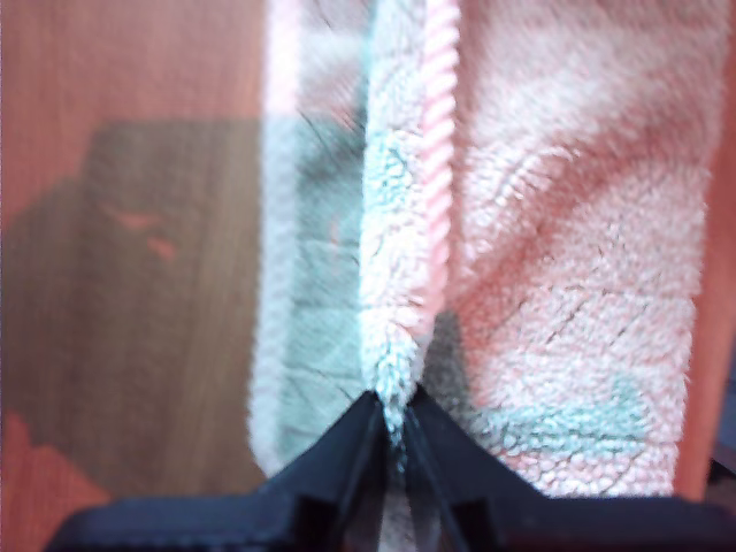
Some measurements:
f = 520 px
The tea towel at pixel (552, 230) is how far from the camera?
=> I'd say 16 centimeters.
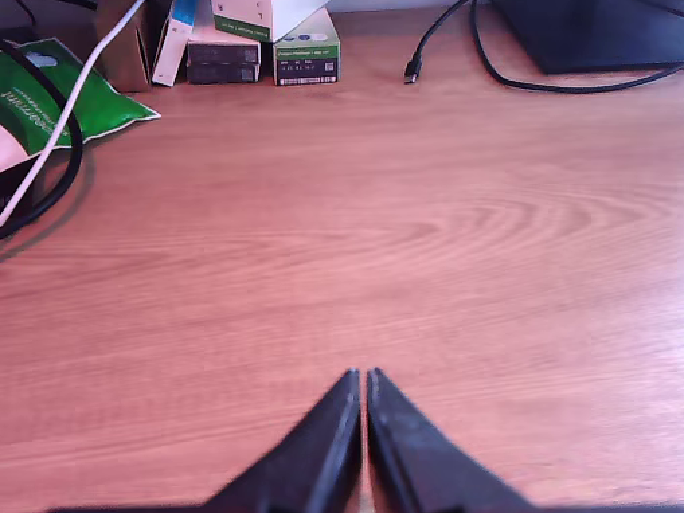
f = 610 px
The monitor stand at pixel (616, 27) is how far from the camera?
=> I'd say 52 centimeters.
